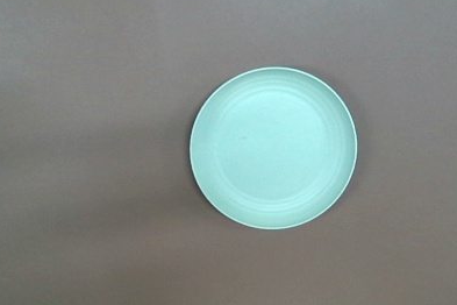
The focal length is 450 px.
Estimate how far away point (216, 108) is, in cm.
61.0
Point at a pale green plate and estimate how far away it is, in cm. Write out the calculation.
Position in the image: (273, 144)
Opposite edges: (190, 148), (356, 148)
Size in pixels = 356 - 190 = 166 px
Actual size ≈ 22.8 cm
Distance = focal length * actual size / size in pixels = 450 * 22.8 / 166 = 61.8 cm
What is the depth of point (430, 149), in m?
0.63
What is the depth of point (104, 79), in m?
0.61
